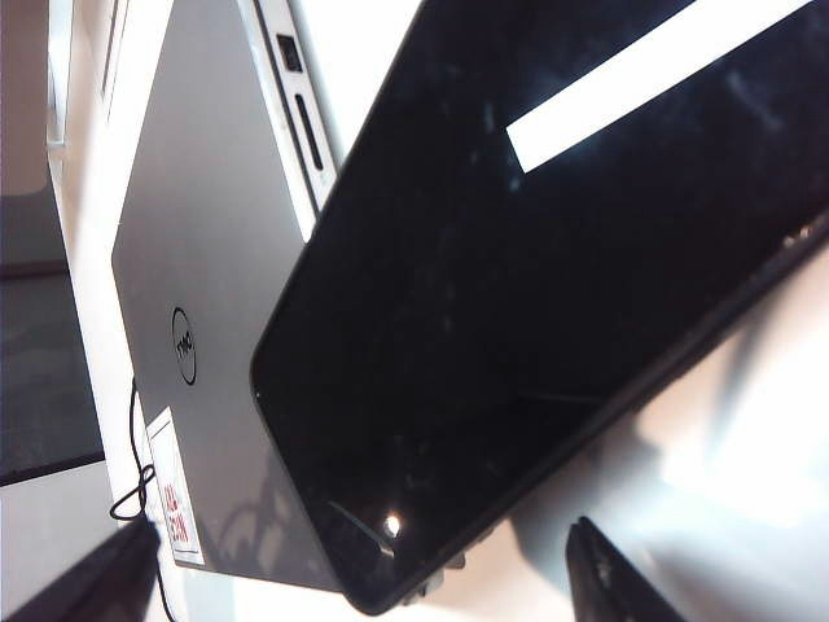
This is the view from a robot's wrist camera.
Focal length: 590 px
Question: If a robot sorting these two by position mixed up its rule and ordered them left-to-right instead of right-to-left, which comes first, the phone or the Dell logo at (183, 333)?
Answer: the Dell logo

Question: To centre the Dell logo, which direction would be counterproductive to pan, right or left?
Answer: right

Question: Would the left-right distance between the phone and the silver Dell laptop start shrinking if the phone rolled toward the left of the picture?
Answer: yes

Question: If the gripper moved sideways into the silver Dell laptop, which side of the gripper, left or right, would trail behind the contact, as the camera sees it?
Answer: right

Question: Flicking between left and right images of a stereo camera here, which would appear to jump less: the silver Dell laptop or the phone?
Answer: the silver Dell laptop

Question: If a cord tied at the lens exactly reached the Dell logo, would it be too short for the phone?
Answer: no

